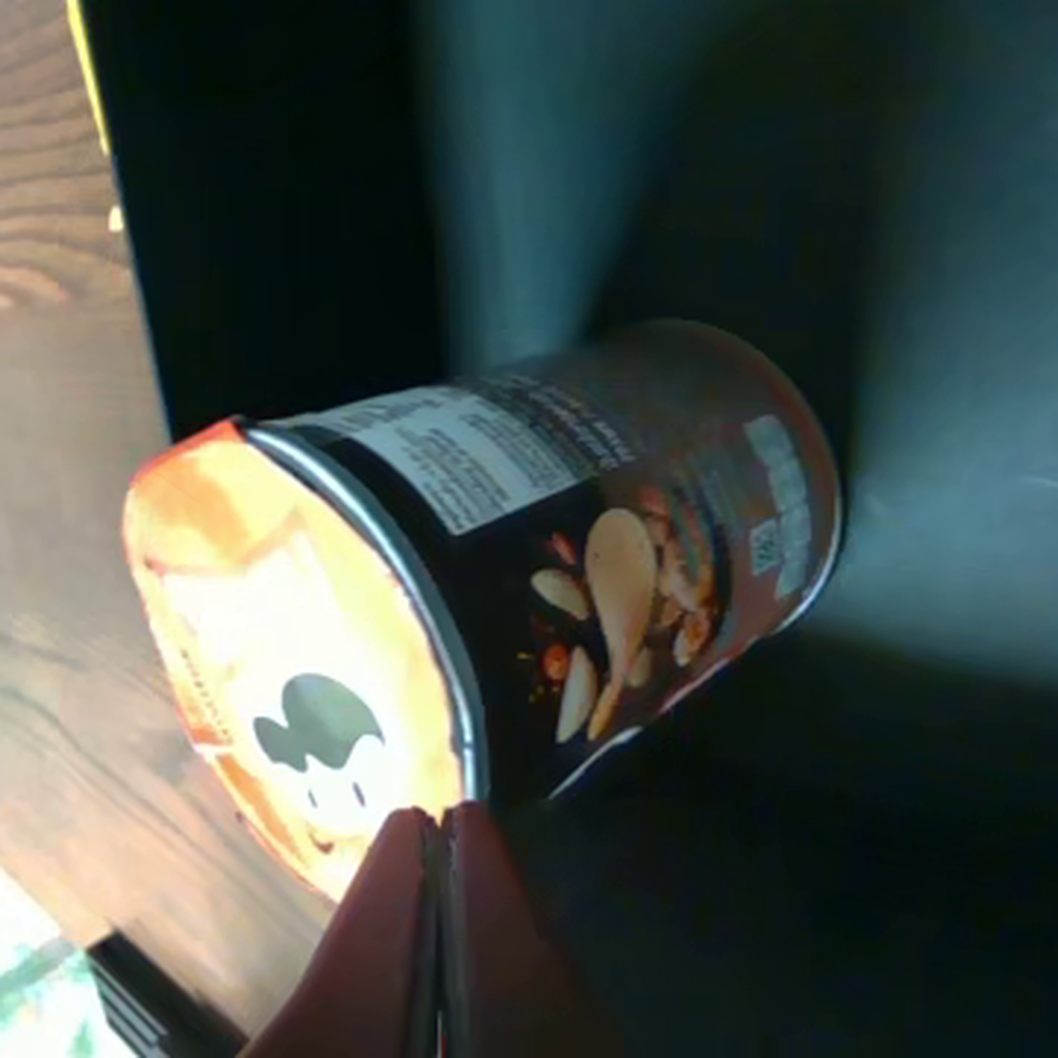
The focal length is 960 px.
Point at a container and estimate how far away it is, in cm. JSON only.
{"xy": [456, 568], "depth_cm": 11.6}
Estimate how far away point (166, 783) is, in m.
0.459
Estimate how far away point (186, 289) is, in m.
0.178
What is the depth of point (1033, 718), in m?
0.158
